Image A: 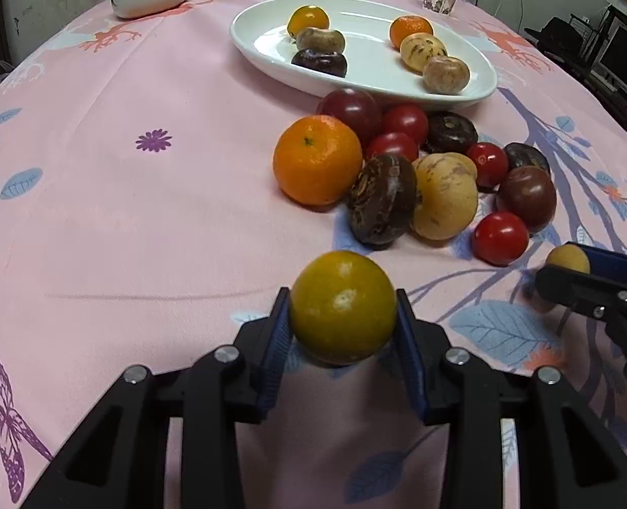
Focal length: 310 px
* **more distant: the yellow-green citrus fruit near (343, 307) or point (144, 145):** Point (144, 145).
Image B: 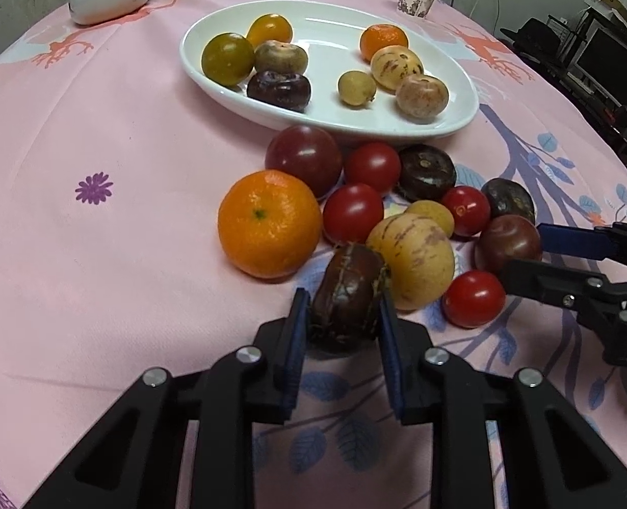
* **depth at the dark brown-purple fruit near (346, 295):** 10.0 cm.
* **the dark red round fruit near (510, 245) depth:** 13.3 cm.
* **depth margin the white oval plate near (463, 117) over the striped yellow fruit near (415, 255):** 7.4 cm.
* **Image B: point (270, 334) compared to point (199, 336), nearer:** Point (270, 334).
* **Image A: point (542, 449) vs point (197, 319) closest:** Point (542, 449).
